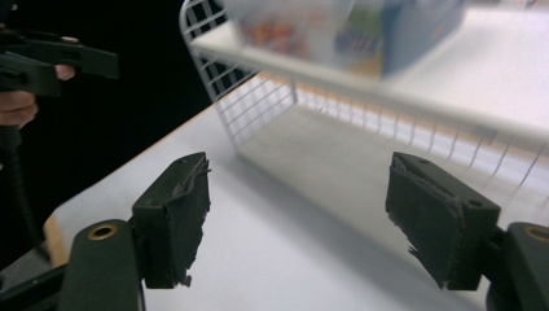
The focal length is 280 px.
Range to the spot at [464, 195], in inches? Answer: 2.7 inches
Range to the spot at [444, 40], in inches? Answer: 9.2 inches
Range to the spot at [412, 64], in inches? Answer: 8.7 inches
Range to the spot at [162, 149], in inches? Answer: 22.1 inches
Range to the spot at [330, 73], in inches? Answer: 9.3 inches
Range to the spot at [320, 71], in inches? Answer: 9.5 inches
